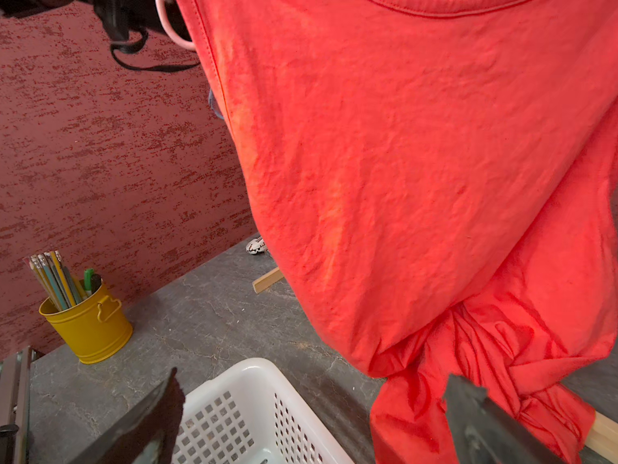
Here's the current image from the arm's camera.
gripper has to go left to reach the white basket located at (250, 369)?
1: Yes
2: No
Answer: 1: Yes
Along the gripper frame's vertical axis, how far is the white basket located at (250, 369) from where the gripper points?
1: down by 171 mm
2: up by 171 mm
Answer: 1: down by 171 mm
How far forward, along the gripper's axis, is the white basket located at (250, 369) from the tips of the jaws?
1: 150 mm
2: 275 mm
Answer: 1: 150 mm
